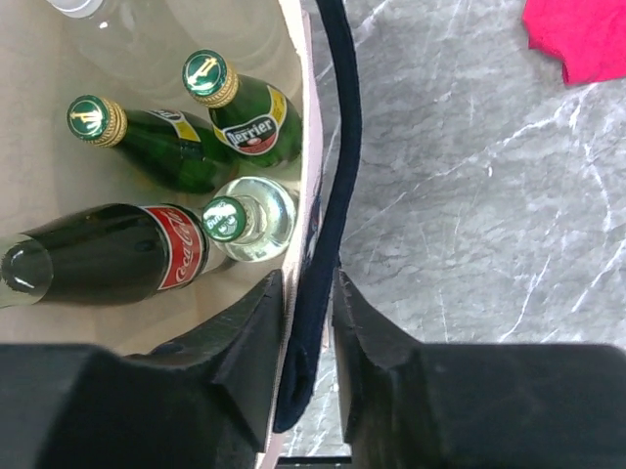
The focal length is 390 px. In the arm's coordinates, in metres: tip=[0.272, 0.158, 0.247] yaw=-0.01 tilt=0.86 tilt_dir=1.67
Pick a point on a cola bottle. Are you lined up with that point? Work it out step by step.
Cola bottle: at (113, 253)
Where the gripper would land if lowered straight down: (306, 280)
Gap right in the picture: about -0.107 m
Gap up in the picture: about 0.006 m
Picture right, in the arm's axes = (cos(yaw), sin(yaw)) = (cos(-0.01), sin(-0.01)) = (1.000, -0.010)
Picture up, in the arm's axes = (-sin(yaw), cos(yaw)) = (0.010, 1.000)
Move = gap right * picture right + gap up * picture up = -0.107 * (1.000, -0.010) + 0.006 * (0.010, 1.000) = (-0.107, 0.007) m
Target = tip + move = (0.272, 0.158) + (-0.107, 0.007) = (0.165, 0.165) m
Distance to move = sqrt((-0.107)^2 + 0.007^2) = 0.107 m
Lined up (within 0.02 m)? 0.107 >= 0.02, so no
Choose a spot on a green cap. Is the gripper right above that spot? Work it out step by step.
Green cap: at (225, 219)
Where the gripper would land if lowered straight down: (306, 280)
Gap right in the picture: about -0.060 m
Gap up in the picture: about 0.024 m
Picture right, in the arm's axes = (cos(yaw), sin(yaw)) = (cos(-0.01), sin(-0.01)) = (1.000, -0.010)
Picture up, in the arm's axes = (-sin(yaw), cos(yaw)) = (0.010, 1.000)
Move = gap right * picture right + gap up * picture up = -0.060 * (1.000, -0.010) + 0.024 * (0.010, 1.000) = (-0.060, 0.025) m
Target = tip + move = (0.272, 0.158) + (-0.060, 0.025) = (0.212, 0.183) m
Distance to move = sqrt((-0.060)^2 + 0.025^2) = 0.065 m
Lined up (within 0.02 m)? 0.065 >= 0.02, so no
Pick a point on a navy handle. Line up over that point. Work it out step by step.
Navy handle: at (298, 370)
Where the gripper would land if lowered straight down: (306, 280)
Gap right in the picture: about 0.000 m
Gap up in the picture: about -0.028 m
Picture right, in the arm's axes = (cos(yaw), sin(yaw)) = (cos(-0.01), sin(-0.01)) = (1.000, -0.010)
Picture up, in the arm's axes = (-sin(yaw), cos(yaw)) = (0.010, 1.000)
Move = gap right * picture right + gap up * picture up = 0.000 * (1.000, -0.010) + (-0.028) * (0.010, 1.000) = (0.000, -0.028) m
Target = tip + move = (0.272, 0.158) + (0.000, -0.028) = (0.272, 0.130) m
Distance to move = sqrt(0.000^2 + (-0.028)^2) = 0.028 m
Lined up already (within 0.02 m)? 0.028 >= 0.02, so no
